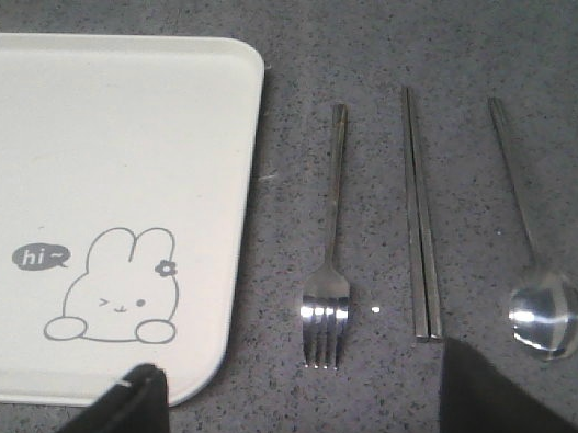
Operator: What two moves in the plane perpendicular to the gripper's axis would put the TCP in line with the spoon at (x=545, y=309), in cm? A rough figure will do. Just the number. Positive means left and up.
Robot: [-12, -5]
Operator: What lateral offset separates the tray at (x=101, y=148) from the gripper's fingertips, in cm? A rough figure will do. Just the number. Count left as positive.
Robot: 13
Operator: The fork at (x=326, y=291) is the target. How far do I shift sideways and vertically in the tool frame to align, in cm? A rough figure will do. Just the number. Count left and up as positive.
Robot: [-1, -5]
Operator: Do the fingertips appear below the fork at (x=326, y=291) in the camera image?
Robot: yes
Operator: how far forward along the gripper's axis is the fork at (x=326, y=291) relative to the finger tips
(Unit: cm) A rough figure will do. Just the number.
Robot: 16
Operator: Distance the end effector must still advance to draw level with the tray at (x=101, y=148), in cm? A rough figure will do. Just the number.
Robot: 25
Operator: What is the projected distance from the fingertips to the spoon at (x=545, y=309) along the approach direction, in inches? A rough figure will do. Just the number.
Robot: 6
